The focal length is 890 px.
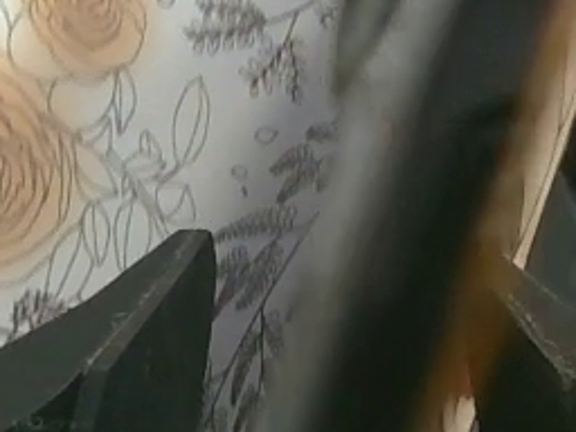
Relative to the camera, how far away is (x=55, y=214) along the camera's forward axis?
0.521 feet

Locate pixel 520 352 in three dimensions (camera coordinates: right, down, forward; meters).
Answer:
(0.026, 0.015, 0.098)

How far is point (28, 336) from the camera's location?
0.333ft

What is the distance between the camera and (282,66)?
0.681 ft

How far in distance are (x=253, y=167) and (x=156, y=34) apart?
0.04 m

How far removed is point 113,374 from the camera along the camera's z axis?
9.2 centimetres

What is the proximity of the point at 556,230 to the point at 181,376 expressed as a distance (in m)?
0.18

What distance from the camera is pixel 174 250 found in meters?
0.14

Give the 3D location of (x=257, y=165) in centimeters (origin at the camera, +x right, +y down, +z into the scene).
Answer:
(-0.6, -1.1, 19.5)

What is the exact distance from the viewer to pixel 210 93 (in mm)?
190

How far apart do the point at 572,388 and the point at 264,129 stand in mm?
125

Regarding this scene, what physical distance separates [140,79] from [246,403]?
0.223 ft

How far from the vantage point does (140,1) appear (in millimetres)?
183

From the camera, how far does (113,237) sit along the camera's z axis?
0.544 feet

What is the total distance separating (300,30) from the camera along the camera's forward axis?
0.703 ft

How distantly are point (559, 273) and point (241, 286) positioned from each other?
12.5 centimetres

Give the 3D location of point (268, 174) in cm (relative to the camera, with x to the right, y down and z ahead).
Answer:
(-0.4, -0.9, 19.6)
